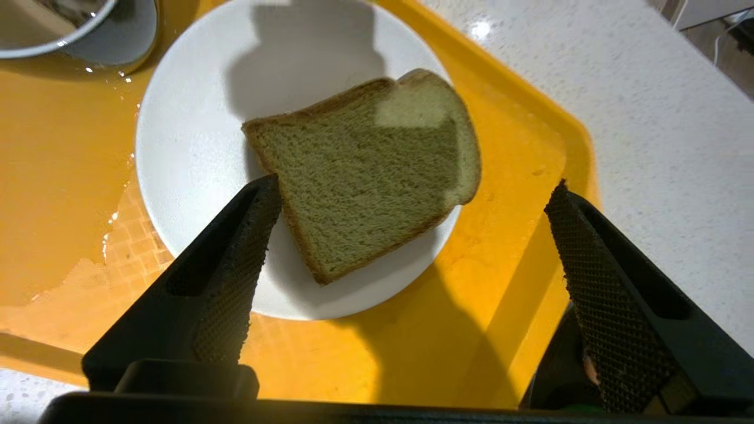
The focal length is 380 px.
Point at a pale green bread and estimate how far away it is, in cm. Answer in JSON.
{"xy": [365, 176], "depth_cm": 21.0}
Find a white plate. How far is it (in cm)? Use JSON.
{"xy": [188, 148], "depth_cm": 20.3}
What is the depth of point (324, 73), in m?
0.218
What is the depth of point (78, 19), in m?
0.178
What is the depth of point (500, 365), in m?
0.283
